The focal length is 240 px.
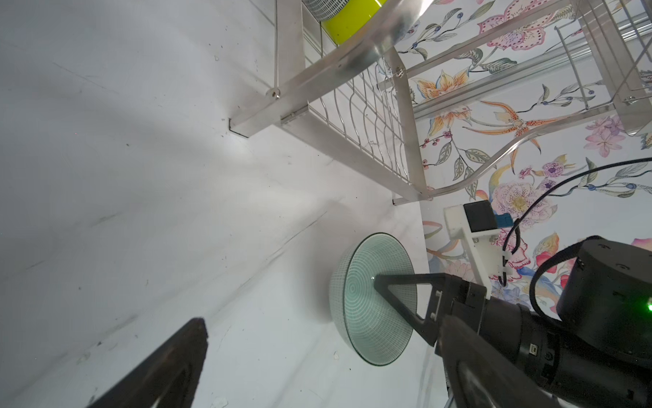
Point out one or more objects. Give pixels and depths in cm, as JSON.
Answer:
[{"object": "pale green bowl", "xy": [372, 299], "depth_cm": 29.0}, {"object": "dish rack", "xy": [319, 80], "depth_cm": 15.8}, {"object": "lime-green bowl", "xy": [356, 15], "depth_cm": 27.1}]

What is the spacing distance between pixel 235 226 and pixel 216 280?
0.040 m

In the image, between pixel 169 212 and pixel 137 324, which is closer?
pixel 137 324

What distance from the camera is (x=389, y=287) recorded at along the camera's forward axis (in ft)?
0.927

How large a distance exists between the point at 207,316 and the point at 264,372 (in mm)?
68

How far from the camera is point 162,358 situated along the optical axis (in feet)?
0.241

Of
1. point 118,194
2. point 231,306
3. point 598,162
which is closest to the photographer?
point 118,194

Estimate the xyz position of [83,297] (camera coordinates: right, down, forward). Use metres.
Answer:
(-0.116, 0.041, 0.118)

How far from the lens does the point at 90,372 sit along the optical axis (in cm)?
11.6

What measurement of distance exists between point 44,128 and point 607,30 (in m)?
0.613

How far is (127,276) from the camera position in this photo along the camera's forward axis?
0.134 m

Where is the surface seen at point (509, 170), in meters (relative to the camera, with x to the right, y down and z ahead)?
(0.483, -0.083, 0.645)

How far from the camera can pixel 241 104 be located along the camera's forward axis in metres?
0.220

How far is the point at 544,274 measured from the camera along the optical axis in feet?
1.875

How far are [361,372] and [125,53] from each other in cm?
36.1

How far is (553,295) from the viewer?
1.835 feet

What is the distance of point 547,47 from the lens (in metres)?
0.603

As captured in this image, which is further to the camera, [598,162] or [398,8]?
[598,162]
